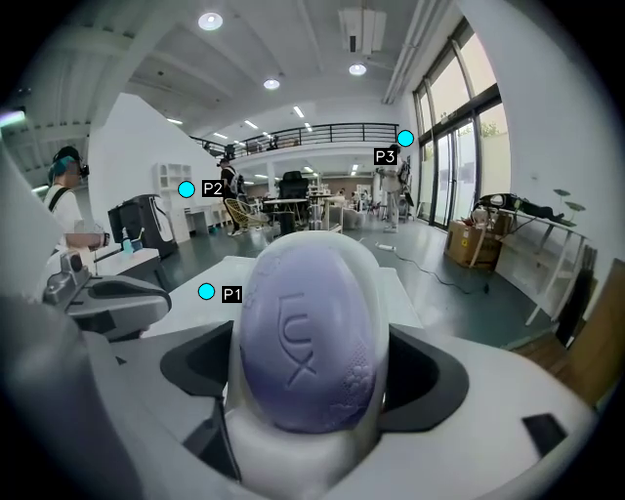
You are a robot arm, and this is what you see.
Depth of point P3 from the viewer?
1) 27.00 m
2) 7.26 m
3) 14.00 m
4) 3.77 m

4

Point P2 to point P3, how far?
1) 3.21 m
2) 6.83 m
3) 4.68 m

2

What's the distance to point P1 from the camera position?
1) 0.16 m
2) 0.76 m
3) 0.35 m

3

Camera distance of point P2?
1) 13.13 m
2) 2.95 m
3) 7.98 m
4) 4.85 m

2

